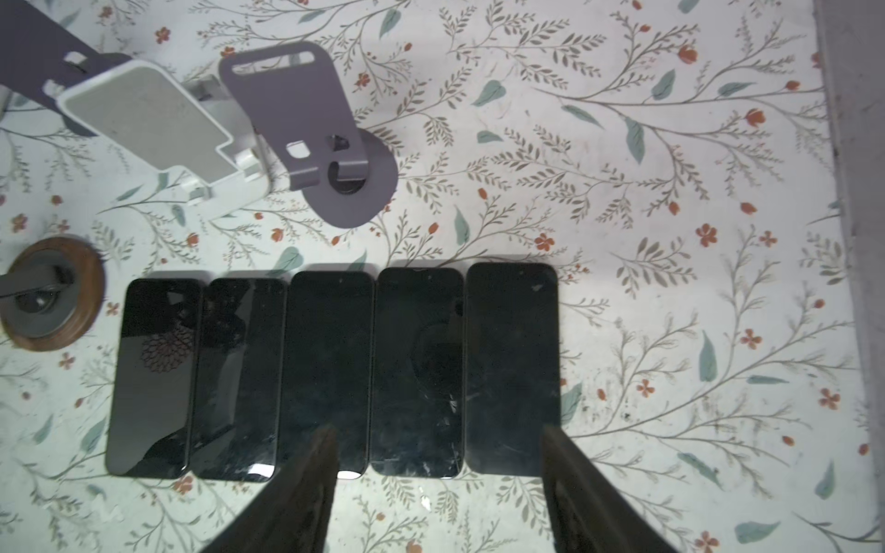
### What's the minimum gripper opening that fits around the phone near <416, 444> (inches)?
2.7

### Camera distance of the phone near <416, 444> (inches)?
9.1

